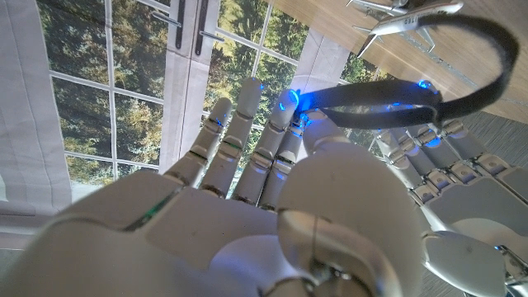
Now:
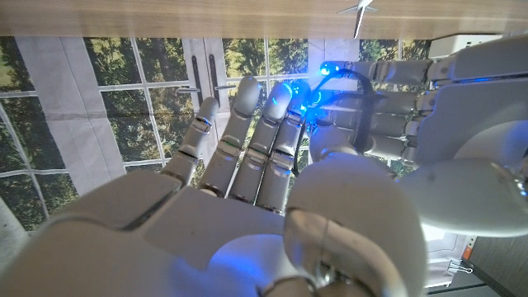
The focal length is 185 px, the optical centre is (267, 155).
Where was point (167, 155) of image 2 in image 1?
[118, 84]
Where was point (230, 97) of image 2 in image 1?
[214, 50]
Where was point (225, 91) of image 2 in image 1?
[211, 41]
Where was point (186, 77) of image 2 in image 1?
[168, 2]
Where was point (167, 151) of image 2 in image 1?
[119, 79]
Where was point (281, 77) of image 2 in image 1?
[273, 54]
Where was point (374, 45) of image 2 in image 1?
[359, 63]
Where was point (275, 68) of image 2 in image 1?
[269, 41]
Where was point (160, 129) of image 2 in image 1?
[116, 49]
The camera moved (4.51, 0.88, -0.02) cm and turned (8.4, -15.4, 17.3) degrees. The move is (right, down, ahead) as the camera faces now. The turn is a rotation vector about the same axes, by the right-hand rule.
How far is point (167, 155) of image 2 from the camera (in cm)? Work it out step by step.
Same point in image 1: (118, 84)
Lens distortion: small, but non-square pixels can throw off triangulation
Estimated depth ≈ 54.3 cm
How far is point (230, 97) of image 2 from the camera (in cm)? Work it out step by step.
Same point in image 1: (214, 50)
Lens distortion: small, but non-square pixels can throw off triangulation
Estimated depth ≈ 51.0 cm
